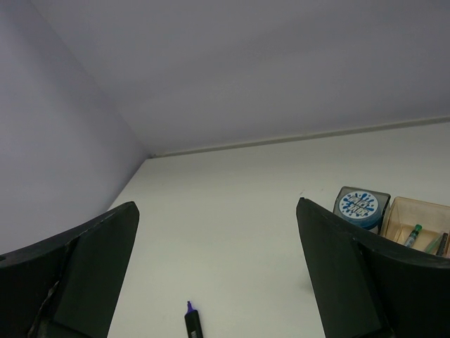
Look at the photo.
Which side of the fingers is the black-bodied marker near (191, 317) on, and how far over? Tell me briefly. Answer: Close to 5.5 cm to the left.
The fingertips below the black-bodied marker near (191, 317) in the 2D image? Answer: No.
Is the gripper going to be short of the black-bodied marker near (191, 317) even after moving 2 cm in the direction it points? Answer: yes
